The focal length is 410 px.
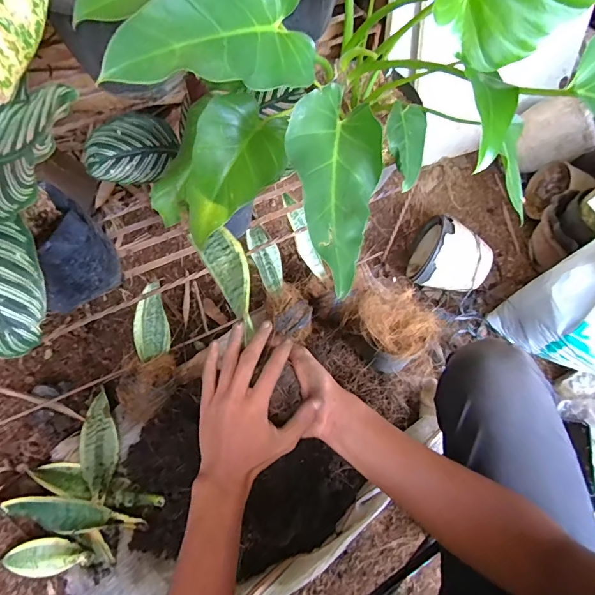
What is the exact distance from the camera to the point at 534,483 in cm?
41.9

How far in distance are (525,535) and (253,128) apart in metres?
0.494

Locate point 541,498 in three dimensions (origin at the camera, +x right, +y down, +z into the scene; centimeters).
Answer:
(24.9, 20.6, 41.4)

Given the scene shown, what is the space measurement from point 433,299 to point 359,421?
68.2cm

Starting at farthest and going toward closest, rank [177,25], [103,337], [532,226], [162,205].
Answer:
[532,226] > [103,337] > [162,205] > [177,25]

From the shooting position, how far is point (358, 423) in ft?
1.398

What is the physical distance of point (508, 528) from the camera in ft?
1.222

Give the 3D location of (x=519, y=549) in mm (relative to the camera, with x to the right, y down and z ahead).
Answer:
(200, 226, 365)

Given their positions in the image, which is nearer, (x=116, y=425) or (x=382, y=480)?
(x=382, y=480)

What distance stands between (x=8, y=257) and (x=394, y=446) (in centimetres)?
43.9

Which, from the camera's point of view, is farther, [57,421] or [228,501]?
[57,421]

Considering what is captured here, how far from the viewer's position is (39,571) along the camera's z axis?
2.372ft

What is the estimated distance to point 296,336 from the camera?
2.943ft

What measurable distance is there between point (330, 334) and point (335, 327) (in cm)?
2.4

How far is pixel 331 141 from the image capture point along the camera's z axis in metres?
0.416

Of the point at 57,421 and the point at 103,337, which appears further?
the point at 103,337

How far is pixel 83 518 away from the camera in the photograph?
75.0cm

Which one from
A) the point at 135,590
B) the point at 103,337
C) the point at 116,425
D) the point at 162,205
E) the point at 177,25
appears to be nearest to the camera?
the point at 177,25

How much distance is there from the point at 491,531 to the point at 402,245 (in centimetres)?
85.5

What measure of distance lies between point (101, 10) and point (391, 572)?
2.958 ft

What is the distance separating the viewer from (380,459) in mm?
414

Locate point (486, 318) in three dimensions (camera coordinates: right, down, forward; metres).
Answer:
(0.467, 0.051, 1.001)

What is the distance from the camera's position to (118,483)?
79.8 cm
